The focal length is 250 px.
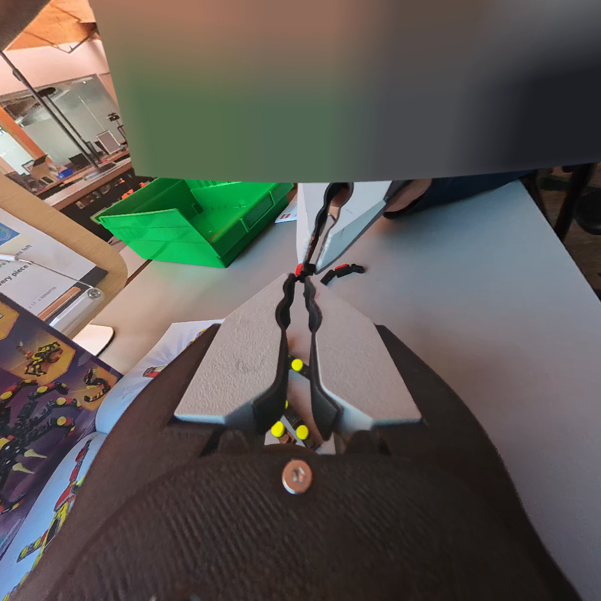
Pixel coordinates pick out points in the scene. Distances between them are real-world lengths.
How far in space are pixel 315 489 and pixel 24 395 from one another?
0.827 feet

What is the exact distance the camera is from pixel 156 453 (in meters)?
0.057

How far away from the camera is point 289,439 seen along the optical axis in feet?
0.481

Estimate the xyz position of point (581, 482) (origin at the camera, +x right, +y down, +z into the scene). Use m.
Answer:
(0.129, 0.084, 0.116)

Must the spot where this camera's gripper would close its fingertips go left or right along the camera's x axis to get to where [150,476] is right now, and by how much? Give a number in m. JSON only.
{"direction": "left", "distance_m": 0.031}

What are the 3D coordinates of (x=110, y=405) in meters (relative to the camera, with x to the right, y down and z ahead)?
(-0.175, 0.097, 0.231)

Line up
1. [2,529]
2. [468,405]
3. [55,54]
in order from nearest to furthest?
[468,405] < [2,529] < [55,54]

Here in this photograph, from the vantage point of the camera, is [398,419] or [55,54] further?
[55,54]

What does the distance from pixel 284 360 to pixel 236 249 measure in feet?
1.062

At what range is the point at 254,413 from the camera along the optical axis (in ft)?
0.220

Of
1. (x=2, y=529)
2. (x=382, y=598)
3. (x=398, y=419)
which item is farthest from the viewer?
(x=2, y=529)

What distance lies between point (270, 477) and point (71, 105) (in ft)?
25.283

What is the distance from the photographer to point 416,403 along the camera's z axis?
68 millimetres

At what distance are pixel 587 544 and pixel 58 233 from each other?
0.481 m

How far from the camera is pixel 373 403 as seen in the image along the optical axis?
0.068 m

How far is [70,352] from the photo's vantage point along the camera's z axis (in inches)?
8.45

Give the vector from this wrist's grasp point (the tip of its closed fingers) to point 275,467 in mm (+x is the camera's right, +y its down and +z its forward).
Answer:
(-5, 49, -101)

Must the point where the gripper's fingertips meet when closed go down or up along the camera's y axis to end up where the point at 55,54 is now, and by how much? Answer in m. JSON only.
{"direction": "up", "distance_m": 4.731}

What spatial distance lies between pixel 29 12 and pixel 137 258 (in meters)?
5.902

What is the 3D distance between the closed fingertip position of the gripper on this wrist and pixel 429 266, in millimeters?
153

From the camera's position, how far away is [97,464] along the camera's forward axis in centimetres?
5.5

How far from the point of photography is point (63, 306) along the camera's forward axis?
0.269m

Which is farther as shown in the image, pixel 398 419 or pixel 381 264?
pixel 381 264

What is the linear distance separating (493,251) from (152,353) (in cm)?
35.8

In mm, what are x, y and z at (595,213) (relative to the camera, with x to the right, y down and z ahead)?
(334, -98, 286)

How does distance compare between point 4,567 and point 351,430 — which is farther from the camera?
point 4,567

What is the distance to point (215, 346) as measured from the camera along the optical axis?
0.278 ft
